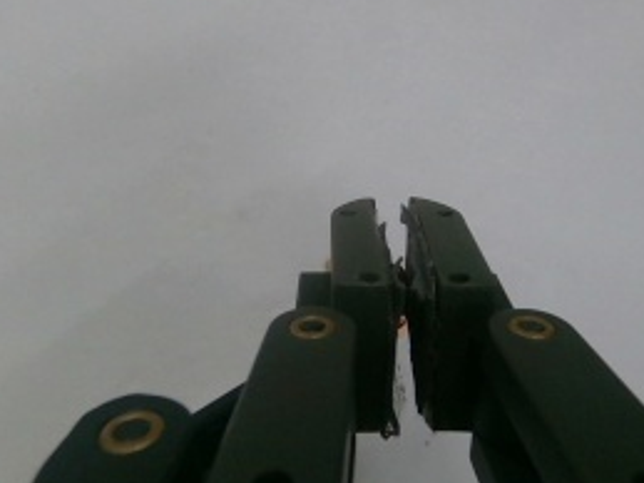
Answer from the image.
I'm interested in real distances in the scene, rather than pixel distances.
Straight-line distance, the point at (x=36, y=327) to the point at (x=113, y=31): 10 cm.
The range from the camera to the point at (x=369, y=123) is 17 cm.
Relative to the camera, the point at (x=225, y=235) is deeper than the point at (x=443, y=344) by 7 cm.
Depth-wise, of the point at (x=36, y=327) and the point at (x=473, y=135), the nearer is the point at (x=36, y=327).
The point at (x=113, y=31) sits 18 cm from the camera.
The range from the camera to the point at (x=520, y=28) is 19 cm.
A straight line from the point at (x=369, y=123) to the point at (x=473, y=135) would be 3 cm long.
